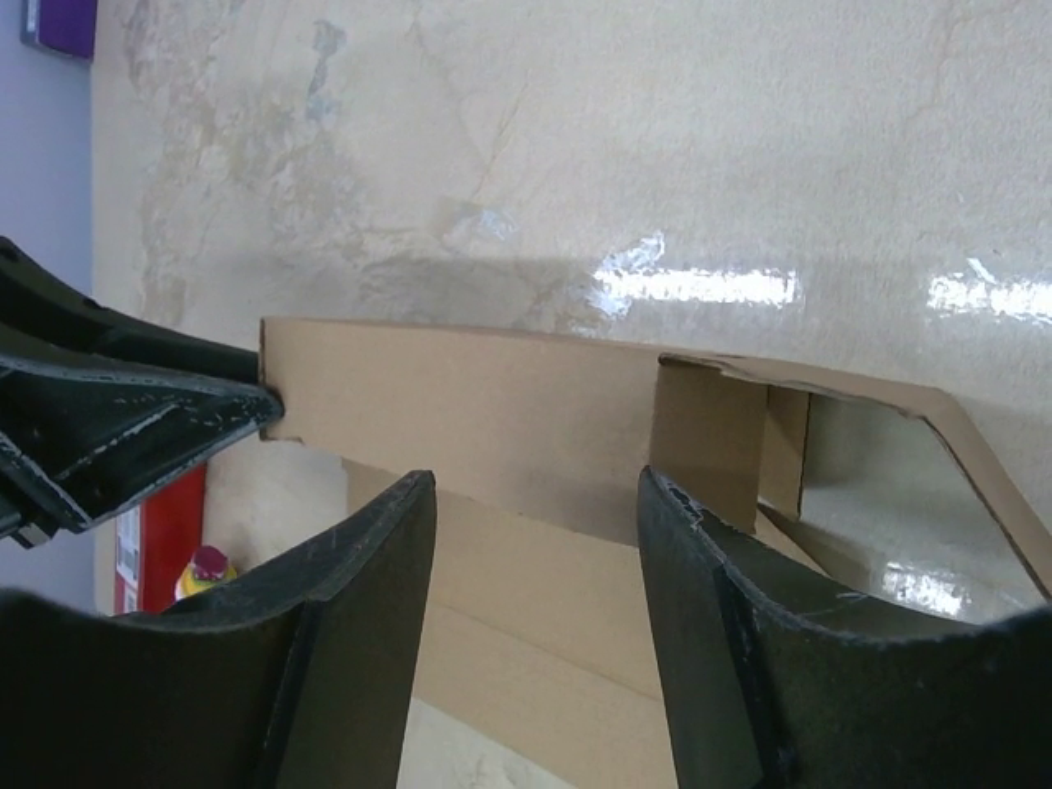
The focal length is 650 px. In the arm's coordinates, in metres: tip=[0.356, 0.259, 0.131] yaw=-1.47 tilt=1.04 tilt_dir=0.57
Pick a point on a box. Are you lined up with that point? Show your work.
Box: pixel (535, 428)
Going straight down, the gripper lands at: (592, 473)
Error right in the picture ≈ -0.019 m
Error up in the picture ≈ 0.011 m
Picture right, in the arm's axes = (cos(yaw), sin(yaw)) = (cos(-1.47), sin(-1.47)) = (0.101, -0.995)
Picture up, in the arm's axes = (-sin(yaw), cos(yaw)) = (0.995, 0.101)
Move = error right · picture right + error up · picture up = -0.019 · (0.101, -0.995) + 0.011 · (0.995, 0.101) = (0.009, 0.020) m
Target = tip + move = (0.356, 0.259) + (0.009, 0.020) = (0.365, 0.279) m
Length of the move = √(0.009² + 0.020²) = 0.022 m
Lined up (within 0.02 m)? 0.022 ≥ 0.02, so no
